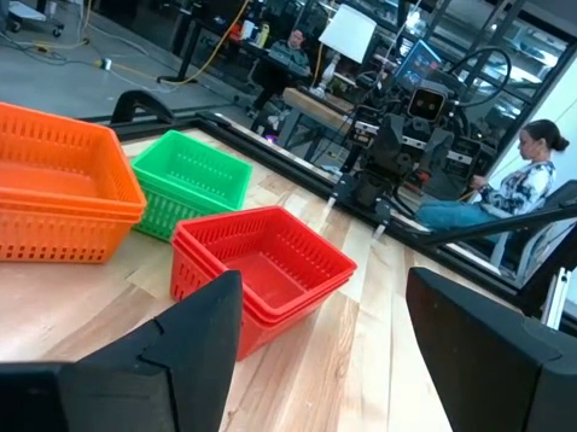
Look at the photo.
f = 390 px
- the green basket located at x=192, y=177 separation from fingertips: 0.436 metres.
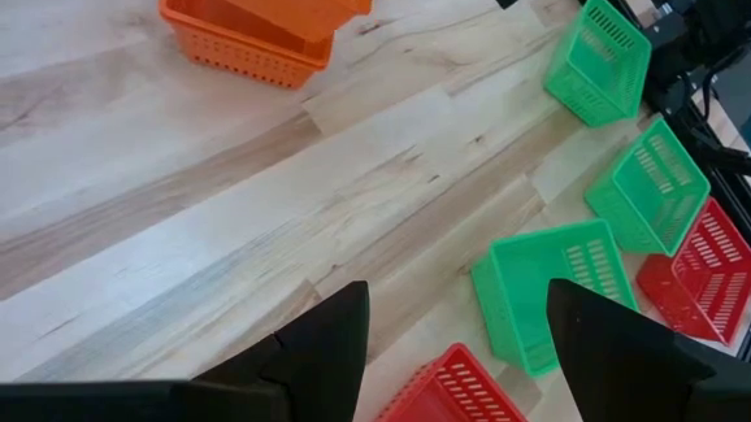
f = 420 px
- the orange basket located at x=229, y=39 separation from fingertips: 0.285 metres.
